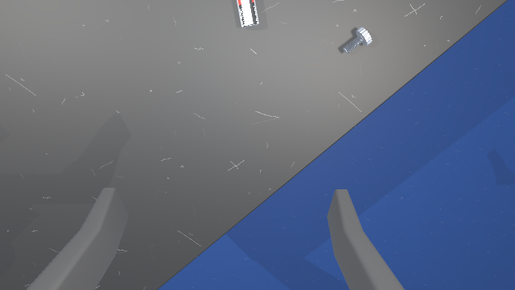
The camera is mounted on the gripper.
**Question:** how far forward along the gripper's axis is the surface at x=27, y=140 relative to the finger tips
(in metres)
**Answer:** 0.192 m.

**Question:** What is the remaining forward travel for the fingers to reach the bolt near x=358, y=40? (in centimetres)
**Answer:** 24.0 cm more.

